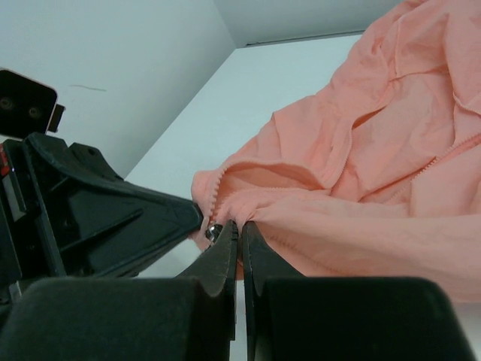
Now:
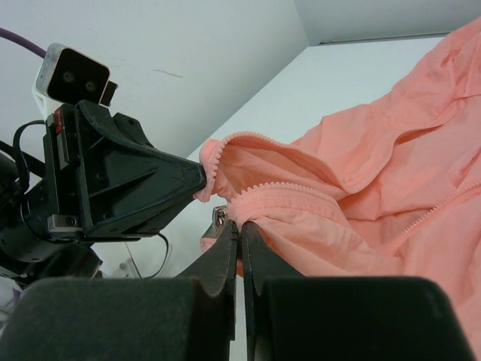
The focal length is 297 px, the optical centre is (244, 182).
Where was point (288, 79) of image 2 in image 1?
[225, 82]
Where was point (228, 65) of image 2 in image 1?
[160, 75]
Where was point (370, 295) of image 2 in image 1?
on the gripper
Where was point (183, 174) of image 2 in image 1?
moved
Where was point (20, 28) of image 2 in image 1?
out of view
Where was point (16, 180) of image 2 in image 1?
moved
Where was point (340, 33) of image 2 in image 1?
[266, 32]
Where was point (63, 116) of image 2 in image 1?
moved
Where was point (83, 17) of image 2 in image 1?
out of view
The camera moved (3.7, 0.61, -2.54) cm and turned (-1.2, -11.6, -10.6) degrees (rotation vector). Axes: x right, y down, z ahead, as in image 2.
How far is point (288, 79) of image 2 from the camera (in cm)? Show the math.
In image 1: (225, 82)
Lens distortion: small
With the camera's turn undone = (225, 82) rotated by (1.2, 11.6, 10.6) degrees = (305, 77)
Shift in x = 305 - 288 = 17 px
Pixels from centre = 305 - 244 = 61 px
Depth = (focal length * move right - pixels from centre * move ahead) / shift = (297 * 3.7 - 61 * (-2.54)) / 17 = (1098.9 - (-154.94)) / 17 = 1253.84 / 17 = 73.8 cm
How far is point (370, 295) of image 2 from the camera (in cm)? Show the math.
In image 1: it moves with the camera, so can't triangulate
Depth ≈ 3.3 cm
